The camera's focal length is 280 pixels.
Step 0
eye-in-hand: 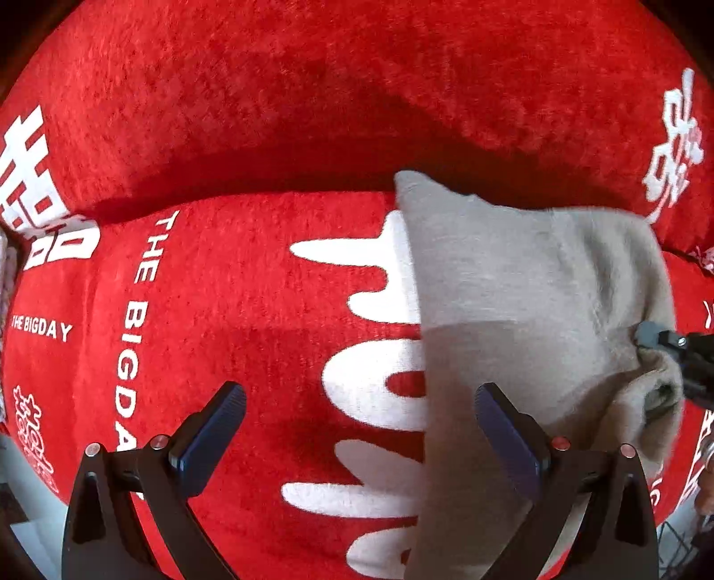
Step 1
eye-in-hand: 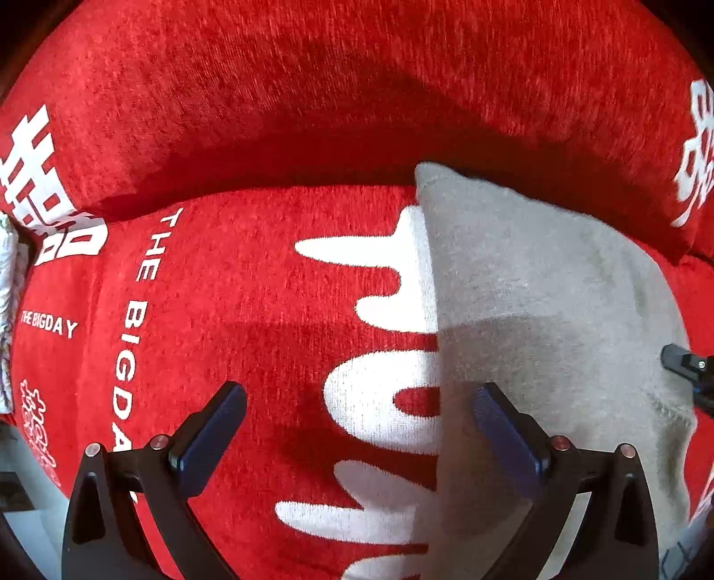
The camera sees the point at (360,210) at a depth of 7.6 inches.
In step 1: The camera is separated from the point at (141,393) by 6.2 inches.
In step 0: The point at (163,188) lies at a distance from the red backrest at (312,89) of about 6.9 inches.
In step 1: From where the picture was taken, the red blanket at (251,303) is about 7.0 inches away.
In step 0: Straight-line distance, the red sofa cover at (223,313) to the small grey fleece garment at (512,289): 8.3 inches.
